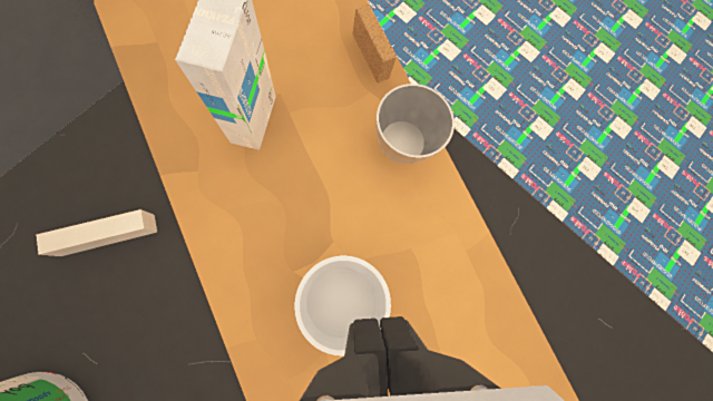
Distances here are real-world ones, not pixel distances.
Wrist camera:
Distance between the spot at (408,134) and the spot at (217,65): 165 mm
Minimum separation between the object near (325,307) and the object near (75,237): 115 mm
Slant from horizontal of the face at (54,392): 90 degrees
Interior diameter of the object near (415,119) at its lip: 54 mm
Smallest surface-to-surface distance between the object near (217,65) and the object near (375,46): 84 mm
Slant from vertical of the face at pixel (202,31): 90 degrees
